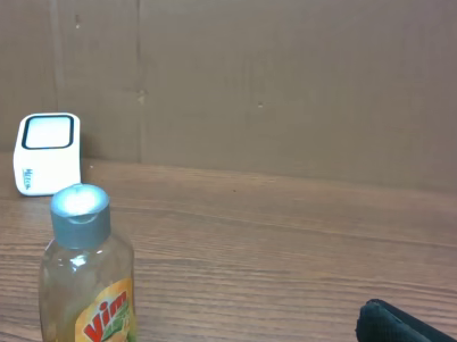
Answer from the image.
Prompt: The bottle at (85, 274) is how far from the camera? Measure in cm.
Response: roughly 19.7 centimeters

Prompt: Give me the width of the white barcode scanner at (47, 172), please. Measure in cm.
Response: roughly 8.8 centimeters

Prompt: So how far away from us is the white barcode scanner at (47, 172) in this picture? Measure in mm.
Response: roughly 514 millimeters

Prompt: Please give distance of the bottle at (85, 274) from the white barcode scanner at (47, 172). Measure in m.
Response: roughly 0.350 meters

